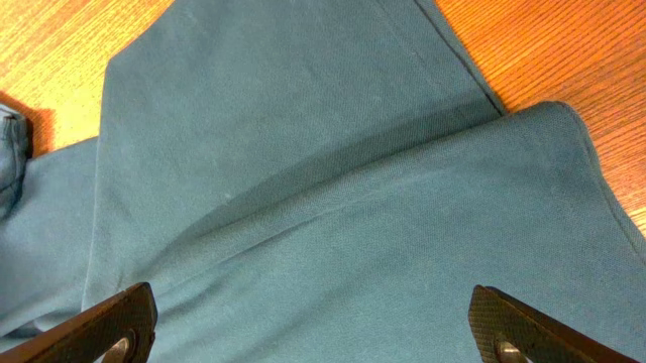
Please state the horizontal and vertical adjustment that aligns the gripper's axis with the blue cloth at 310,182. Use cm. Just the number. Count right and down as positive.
[-0.8, 2.8]
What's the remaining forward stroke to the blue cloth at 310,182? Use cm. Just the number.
14.3
